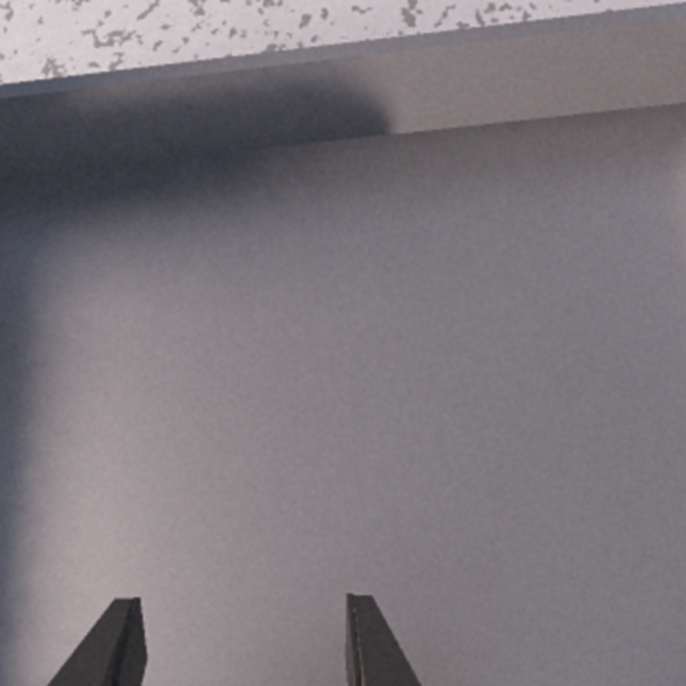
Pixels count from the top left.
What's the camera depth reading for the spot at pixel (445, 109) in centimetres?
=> Close to 26.9 centimetres.
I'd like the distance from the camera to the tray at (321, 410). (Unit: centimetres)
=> Somewhere near 24.5 centimetres.
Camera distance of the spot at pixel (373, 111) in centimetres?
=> Approximately 26.7 centimetres.
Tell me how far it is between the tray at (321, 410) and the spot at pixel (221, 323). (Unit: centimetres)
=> Roughly 4.5 centimetres in a straight line.
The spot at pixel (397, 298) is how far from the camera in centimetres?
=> Looks like 25.7 centimetres.
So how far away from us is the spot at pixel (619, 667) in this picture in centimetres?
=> About 21.3 centimetres from the camera.
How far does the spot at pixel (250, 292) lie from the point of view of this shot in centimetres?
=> Estimated at 26.1 centimetres.
